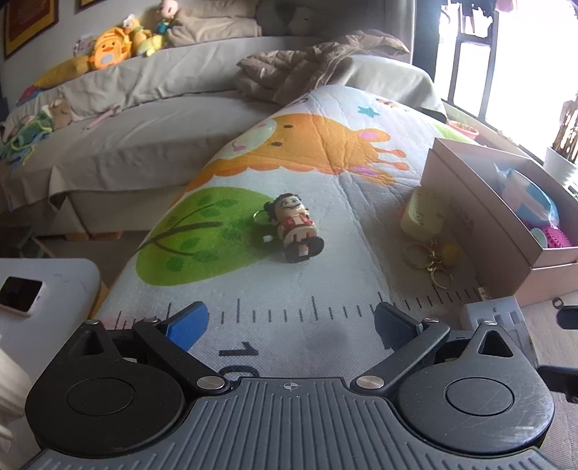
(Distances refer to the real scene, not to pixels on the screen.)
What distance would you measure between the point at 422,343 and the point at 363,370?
76mm

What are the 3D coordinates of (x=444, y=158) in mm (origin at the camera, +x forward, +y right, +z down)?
(253, 170, -88)

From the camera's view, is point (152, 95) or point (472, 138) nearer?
point (152, 95)

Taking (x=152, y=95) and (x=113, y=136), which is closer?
(x=113, y=136)

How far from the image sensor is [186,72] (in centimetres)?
108.4

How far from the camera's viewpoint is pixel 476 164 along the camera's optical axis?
281mm

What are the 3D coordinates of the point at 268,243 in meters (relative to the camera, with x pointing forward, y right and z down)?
(0.225, -0.017, 0.004)

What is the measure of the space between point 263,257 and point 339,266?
0.060m

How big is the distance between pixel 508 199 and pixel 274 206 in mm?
297

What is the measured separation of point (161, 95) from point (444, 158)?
136.6 centimetres

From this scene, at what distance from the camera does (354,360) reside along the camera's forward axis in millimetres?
148

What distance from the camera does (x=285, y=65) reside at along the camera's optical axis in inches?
34.19

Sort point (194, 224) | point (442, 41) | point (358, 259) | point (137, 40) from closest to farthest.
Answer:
point (358, 259) → point (194, 224) → point (137, 40) → point (442, 41)

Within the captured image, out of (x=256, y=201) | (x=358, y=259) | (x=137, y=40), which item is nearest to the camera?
(x=358, y=259)

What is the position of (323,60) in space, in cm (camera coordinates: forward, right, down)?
(68.8, 10.1, -53.8)

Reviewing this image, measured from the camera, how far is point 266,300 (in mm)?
181

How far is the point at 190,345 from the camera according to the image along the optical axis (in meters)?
0.113

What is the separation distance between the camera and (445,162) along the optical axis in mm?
251

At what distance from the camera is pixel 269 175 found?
1.018 feet

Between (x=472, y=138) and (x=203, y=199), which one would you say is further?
(x=472, y=138)

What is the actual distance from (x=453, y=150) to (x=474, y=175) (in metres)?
0.095

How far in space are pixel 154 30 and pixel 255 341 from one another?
1639 mm

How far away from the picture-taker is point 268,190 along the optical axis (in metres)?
0.288
